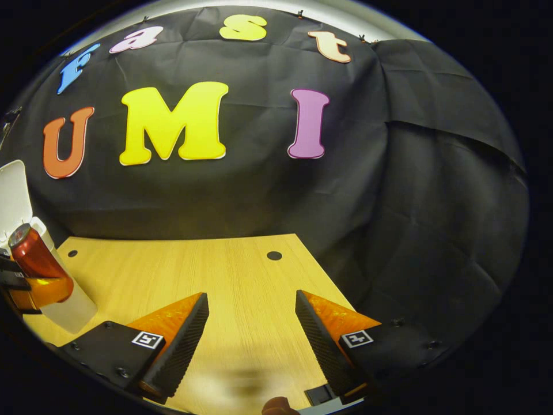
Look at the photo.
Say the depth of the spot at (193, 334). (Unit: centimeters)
8.5cm
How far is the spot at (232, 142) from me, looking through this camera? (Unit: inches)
21.1in
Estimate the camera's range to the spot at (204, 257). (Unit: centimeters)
55.0cm
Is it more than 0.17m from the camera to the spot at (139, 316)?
yes
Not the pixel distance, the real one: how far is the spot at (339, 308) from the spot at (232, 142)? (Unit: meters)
0.561m
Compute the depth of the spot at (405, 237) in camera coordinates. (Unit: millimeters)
591mm
